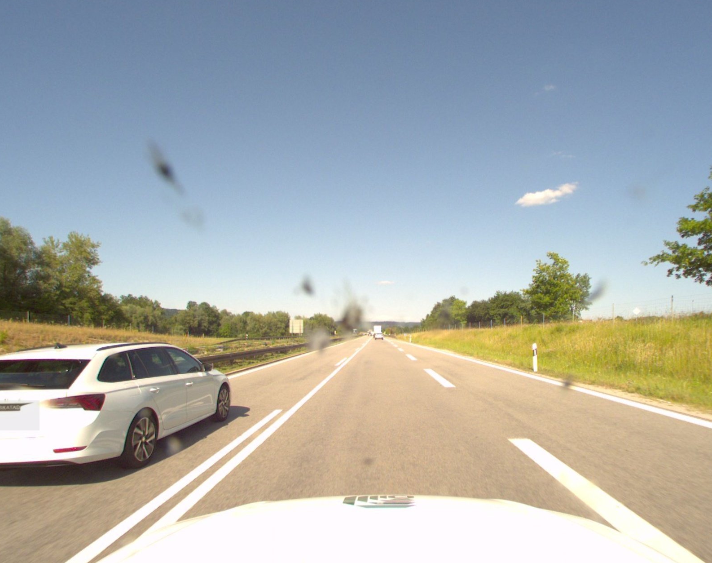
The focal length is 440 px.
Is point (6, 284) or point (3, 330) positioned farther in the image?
point (6, 284)

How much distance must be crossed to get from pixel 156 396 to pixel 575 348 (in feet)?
67.1

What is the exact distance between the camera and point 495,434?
236 inches

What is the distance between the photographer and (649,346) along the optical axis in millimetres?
16179

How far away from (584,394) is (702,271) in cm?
1637

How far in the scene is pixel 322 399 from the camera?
9807mm

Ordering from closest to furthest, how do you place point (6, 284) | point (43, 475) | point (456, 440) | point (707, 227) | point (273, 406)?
point (43, 475) < point (456, 440) < point (273, 406) < point (707, 227) < point (6, 284)

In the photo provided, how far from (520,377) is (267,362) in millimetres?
13355

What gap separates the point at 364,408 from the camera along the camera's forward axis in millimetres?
8614

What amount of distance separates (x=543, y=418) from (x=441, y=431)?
210 centimetres

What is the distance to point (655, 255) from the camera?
72.4ft

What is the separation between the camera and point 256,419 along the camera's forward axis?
25.0ft

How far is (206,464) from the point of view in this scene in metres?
5.03

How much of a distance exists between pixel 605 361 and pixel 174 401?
1725 cm

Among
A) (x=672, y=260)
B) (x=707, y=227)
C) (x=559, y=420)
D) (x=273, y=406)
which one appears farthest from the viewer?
(x=672, y=260)

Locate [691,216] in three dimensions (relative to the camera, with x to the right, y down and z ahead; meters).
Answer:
(16.90, -3.15, 21.73)

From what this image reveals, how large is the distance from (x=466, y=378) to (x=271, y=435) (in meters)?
8.88

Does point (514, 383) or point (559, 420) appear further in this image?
point (514, 383)

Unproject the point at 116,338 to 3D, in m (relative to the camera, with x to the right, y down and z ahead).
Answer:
(-24.07, 5.90, 44.65)

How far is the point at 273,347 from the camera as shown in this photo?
26.2m

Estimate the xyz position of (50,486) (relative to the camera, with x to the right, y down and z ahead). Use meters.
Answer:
(-2.61, 1.74, 3.66)

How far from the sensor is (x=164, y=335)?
56.9m

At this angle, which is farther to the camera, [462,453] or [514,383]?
[514,383]
